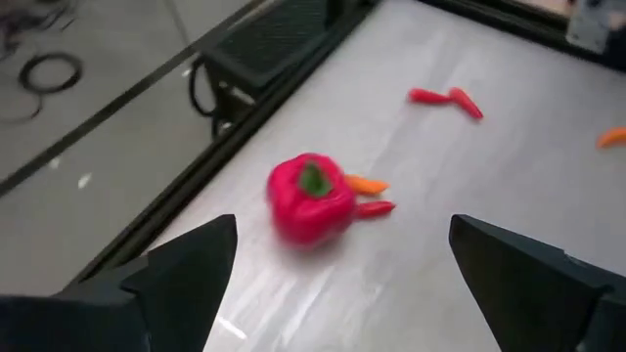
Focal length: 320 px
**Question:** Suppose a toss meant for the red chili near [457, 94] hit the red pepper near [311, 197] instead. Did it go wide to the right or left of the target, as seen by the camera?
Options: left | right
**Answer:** left

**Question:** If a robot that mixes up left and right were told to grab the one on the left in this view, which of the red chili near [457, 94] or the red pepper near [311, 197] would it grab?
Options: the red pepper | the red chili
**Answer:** the red chili

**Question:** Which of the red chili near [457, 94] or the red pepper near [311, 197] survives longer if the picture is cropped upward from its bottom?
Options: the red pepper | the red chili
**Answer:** the red chili

